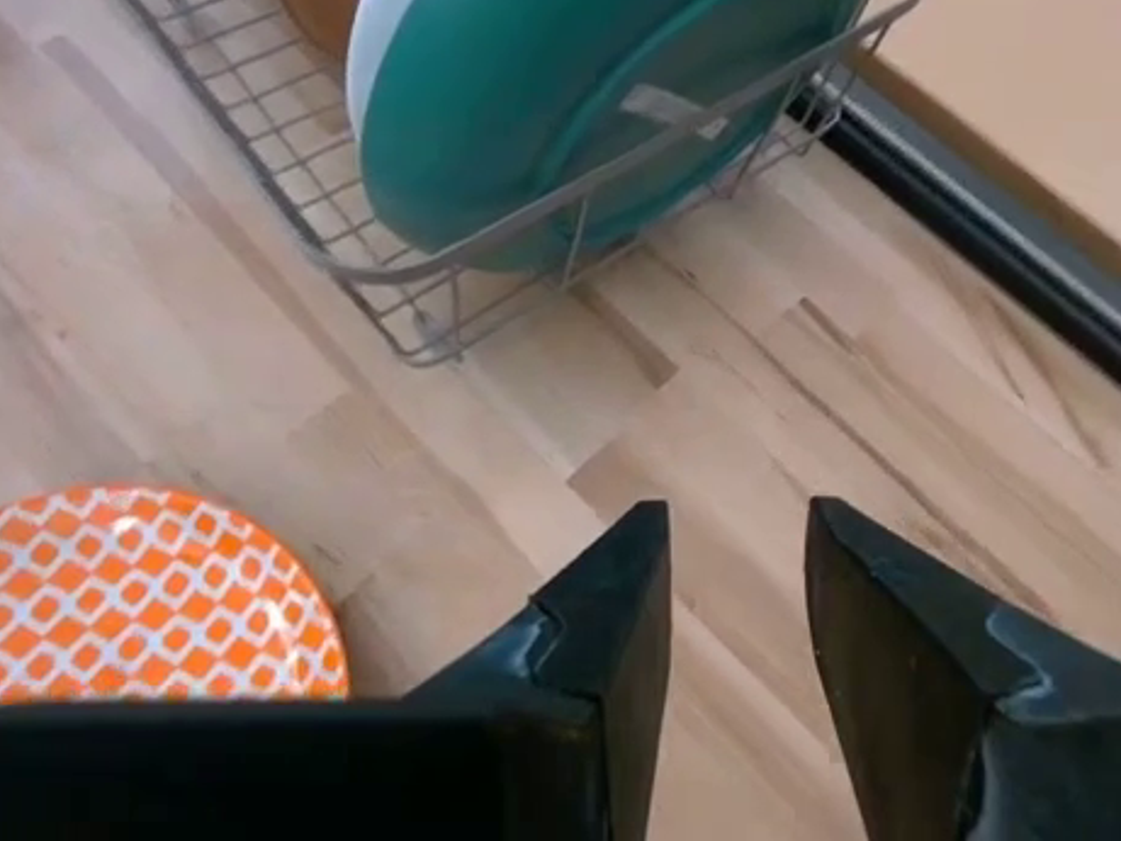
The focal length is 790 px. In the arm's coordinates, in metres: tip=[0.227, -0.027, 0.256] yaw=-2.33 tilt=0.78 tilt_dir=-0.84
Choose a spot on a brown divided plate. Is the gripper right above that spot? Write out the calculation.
Brown divided plate: pixel (324, 1)
Going straight down, the gripper lands at: (651, 682)
Offset right in the picture ≈ -0.174 m
Offset up in the picture ≈ 0.317 m
Picture right, in the arm's axes = (cos(yaw), sin(yaw)) = (cos(-2.33), sin(-2.33)) = (-0.688, -0.725)
Picture up, in the arm's axes = (-sin(yaw), cos(yaw)) = (0.725, -0.688)
Move = offset right × picture right + offset up × picture up = -0.174 × (-0.688, -0.725) + 0.317 × (0.725, -0.688) = (0.350, -0.092) m
New position = tip + move = (0.227, -0.027) + (0.350, -0.092) = (0.577, -0.119) m
Distance to move = √(0.350² + (-0.092)²) = 0.362 m
Lined up (within 0.02 m)? 0.362 ≥ 0.02, so no
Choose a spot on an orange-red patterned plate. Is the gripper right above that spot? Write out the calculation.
Orange-red patterned plate: pixel (103, 594)
Going straight down, the gripper lands at: (651, 682)
Offset right in the picture ≈ -0.238 m
Offset up in the picture ≈ 0.032 m
Picture right, in the arm's axes = (cos(yaw), sin(yaw)) = (cos(-2.33), sin(-2.33)) = (-0.688, -0.725)
Picture up, in the arm's axes = (-sin(yaw), cos(yaw)) = (0.725, -0.688)
Move = offset right × picture right + offset up × picture up = -0.238 × (-0.688, -0.725) + 0.032 × (0.725, -0.688) = (0.187, 0.151) m
New position = tip + move = (0.227, -0.027) + (0.187, 0.151) = (0.414, 0.124) m
Distance to move = √(0.187² + 0.151²) = 0.240 m
Lined up (within 0.02 m)? 0.240 ≥ 0.02, so no
